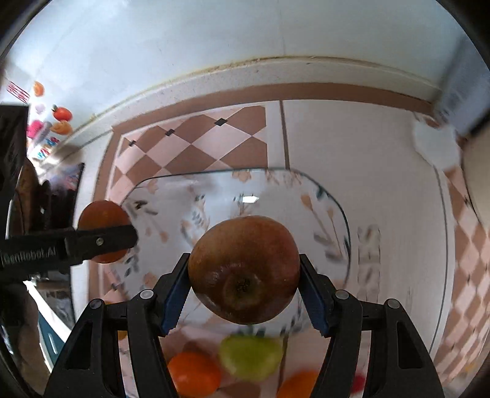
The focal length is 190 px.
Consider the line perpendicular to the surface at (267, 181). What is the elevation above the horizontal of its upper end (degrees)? roughly 49 deg
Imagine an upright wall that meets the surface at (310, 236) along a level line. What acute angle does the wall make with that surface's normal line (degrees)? roughly 12 deg
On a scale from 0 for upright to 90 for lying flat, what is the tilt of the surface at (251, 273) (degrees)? roughly 71 deg
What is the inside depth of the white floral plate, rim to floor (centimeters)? roughly 2.0 cm
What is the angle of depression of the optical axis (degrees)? roughly 70 deg
